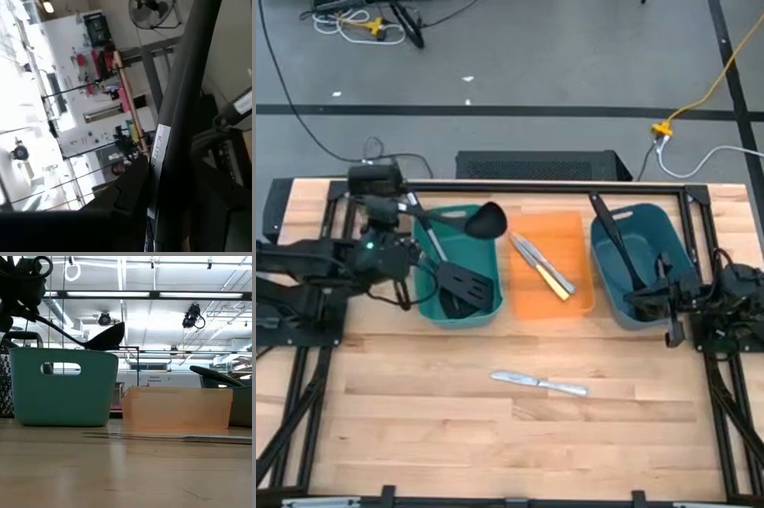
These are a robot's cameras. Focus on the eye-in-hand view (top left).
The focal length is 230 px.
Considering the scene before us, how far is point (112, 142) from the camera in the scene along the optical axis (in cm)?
399.5

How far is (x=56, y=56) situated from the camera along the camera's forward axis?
13.580 feet

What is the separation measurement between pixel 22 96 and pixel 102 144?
5.535ft

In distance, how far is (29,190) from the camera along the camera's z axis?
155.05 inches

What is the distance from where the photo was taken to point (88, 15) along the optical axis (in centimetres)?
406.9

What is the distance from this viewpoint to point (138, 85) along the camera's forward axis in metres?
3.486

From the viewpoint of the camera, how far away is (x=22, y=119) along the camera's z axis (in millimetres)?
4096

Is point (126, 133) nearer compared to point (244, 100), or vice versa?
point (244, 100)

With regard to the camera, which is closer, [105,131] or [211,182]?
[211,182]

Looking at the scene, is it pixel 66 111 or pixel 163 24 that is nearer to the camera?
pixel 163 24

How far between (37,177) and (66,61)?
2.093 metres

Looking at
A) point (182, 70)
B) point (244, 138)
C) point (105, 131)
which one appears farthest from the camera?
point (105, 131)

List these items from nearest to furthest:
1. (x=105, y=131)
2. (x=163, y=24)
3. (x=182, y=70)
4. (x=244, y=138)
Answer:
(x=182, y=70) → (x=244, y=138) → (x=163, y=24) → (x=105, y=131)

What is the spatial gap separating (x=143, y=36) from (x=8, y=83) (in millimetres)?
2436

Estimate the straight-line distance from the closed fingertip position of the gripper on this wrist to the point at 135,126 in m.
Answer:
3.175

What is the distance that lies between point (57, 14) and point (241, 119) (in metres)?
4.689

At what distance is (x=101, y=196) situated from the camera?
6.8 centimetres

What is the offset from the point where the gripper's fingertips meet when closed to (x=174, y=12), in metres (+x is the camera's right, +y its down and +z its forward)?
(0.628, -1.532, 2.856)

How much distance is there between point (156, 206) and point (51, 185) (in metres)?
4.291

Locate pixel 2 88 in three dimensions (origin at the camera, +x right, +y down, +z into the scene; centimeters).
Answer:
(-200.7, -62.2, 388.2)

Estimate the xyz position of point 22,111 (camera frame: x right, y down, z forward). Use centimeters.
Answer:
(-180.3, -25.0, 412.3)

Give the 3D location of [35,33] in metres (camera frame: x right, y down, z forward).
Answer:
(-1.586, -1.622, 4.144)

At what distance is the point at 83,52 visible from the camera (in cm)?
411.5

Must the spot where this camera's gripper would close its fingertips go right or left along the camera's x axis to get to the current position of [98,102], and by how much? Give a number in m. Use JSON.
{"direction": "left", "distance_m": 0.495}

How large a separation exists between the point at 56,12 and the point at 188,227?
188.51 inches

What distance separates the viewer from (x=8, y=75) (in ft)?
13.335

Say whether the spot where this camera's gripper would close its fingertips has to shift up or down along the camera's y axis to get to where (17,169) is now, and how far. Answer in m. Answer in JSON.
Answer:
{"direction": "down", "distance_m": 0.681}
